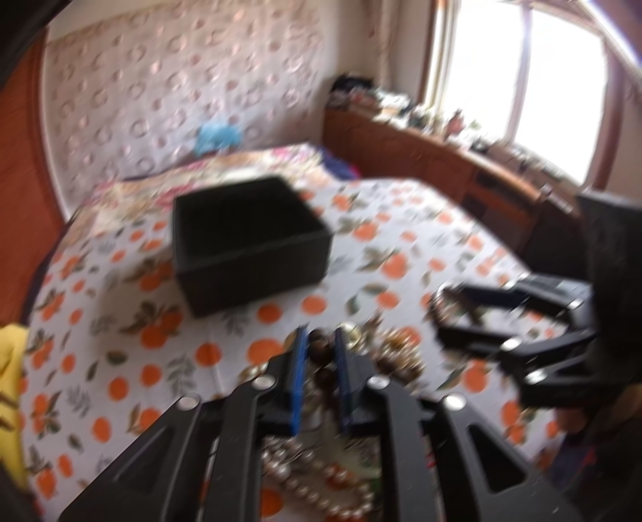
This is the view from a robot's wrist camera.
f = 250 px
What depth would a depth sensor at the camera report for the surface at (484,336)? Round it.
11 centimetres
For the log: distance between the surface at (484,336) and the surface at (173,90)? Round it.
211 centimetres
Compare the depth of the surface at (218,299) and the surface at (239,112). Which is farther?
the surface at (239,112)
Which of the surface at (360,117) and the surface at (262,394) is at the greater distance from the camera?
the surface at (360,117)
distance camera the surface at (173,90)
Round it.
120 centimetres
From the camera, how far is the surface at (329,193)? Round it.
36 centimetres
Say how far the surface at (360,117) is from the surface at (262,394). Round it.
196 centimetres
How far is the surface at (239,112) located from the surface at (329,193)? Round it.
183 centimetres
